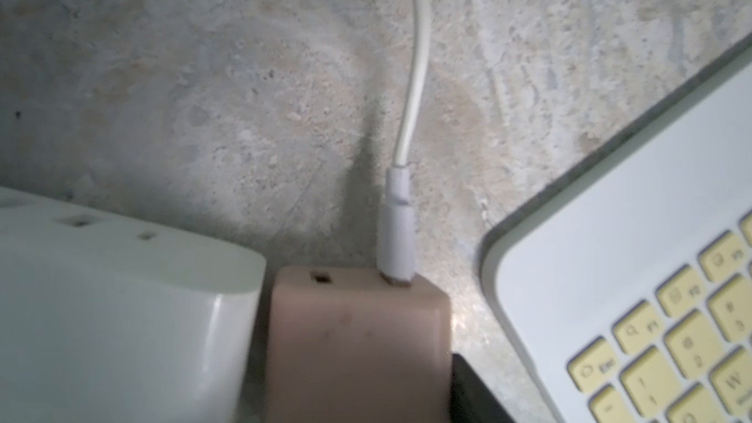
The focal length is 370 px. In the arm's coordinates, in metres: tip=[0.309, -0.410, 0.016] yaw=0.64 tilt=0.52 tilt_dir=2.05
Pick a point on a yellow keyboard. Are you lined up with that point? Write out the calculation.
Yellow keyboard: at (751, 328)
Going straight down, the gripper lands at: (328, 365)
Error right in the picture ≈ 0.124 m
Error up in the picture ≈ 0.005 m
Picture right, in the arm's axes = (cos(yaw), sin(yaw)) = (cos(0.64), sin(0.64)) = (0.802, 0.597)
Picture up, in the arm's axes = (-sin(yaw), cos(yaw)) = (-0.597, 0.802)
Move = error right · picture right + error up · picture up = 0.124 · (0.802, 0.597) + 0.005 · (-0.597, 0.802) = (0.096, 0.078) m
Target = tip + move = (0.309, -0.410) + (0.096, 0.078) = (0.405, -0.332) m
Length of the move = √(0.096² + 0.078²) = 0.124 m
Lined up (within 0.02 m)? 0.124 ≥ 0.02, so no
